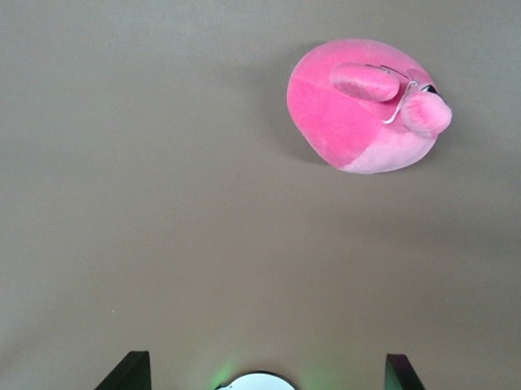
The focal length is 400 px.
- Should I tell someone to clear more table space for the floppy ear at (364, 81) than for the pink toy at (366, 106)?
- No
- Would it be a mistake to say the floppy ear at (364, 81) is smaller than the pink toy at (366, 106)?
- No
